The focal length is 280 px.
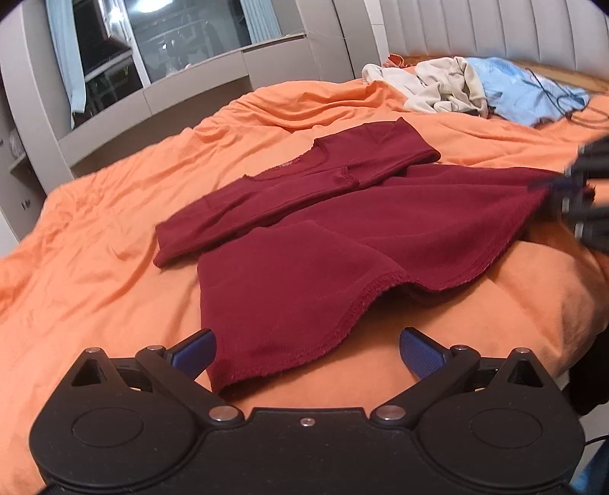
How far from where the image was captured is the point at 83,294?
1.328 ft

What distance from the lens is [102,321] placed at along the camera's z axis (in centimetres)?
23.6

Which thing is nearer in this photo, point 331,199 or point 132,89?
point 331,199

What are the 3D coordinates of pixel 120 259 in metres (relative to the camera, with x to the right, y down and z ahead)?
(-0.369, -0.005, 0.473)

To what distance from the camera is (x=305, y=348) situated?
147 millimetres

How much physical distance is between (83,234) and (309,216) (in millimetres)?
807

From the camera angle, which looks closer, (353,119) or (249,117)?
(353,119)

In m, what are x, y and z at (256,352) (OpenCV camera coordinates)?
(-0.029, 0.051, 0.152)

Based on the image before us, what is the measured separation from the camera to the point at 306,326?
0.509 ft

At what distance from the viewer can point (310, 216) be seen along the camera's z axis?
342 millimetres

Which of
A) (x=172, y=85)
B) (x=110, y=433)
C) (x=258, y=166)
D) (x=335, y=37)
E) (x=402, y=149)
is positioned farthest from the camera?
(x=335, y=37)

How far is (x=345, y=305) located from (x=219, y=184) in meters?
0.557

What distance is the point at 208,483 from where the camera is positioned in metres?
0.038

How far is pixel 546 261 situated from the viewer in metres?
0.149

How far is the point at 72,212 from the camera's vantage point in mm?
885

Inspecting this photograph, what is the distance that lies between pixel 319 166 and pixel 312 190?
14.4 cm

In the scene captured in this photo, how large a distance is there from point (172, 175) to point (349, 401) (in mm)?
882
